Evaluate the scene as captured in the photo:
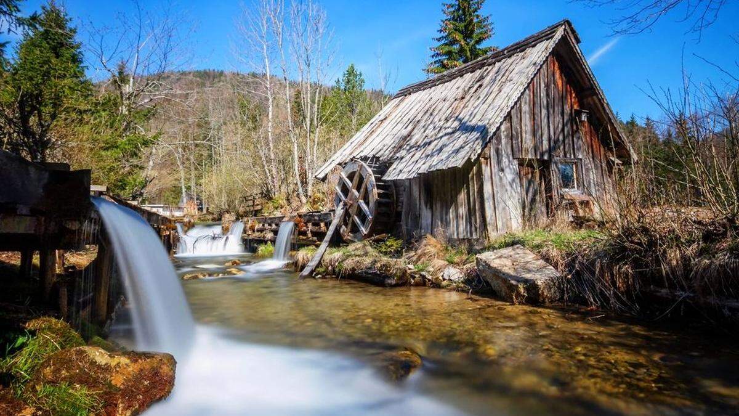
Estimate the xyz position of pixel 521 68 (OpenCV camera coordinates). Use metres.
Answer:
(3.70, -3.40, 9.71)

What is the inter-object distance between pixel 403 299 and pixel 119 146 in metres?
12.2

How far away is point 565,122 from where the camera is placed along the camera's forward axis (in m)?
10.2

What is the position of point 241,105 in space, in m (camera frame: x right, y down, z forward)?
(-12.74, -10.19, 39.75)

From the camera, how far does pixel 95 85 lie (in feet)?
60.1

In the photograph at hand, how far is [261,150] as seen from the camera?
918 inches

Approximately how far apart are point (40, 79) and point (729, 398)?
45.1 feet

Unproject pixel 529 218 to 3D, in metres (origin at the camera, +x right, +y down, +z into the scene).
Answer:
(3.68, 0.24, 9.16)

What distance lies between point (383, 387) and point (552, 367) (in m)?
1.56

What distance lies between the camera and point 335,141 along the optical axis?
2373 cm

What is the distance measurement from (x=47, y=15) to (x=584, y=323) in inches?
838

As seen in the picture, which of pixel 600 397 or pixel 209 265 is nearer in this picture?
pixel 600 397

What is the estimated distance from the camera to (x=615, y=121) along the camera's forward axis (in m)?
10.2

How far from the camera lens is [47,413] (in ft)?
7.75

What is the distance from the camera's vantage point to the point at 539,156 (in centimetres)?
970

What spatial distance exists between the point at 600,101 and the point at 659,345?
791cm

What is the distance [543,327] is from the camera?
190 inches

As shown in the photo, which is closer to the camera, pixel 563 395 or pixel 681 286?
pixel 563 395

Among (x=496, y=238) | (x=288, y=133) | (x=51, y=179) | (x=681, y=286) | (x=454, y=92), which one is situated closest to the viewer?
(x=51, y=179)

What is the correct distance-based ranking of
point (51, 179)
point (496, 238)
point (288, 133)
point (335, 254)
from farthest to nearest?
point (288, 133)
point (335, 254)
point (496, 238)
point (51, 179)

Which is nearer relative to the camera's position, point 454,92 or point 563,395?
point 563,395

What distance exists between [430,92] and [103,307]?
1188 centimetres

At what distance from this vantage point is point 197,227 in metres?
21.8
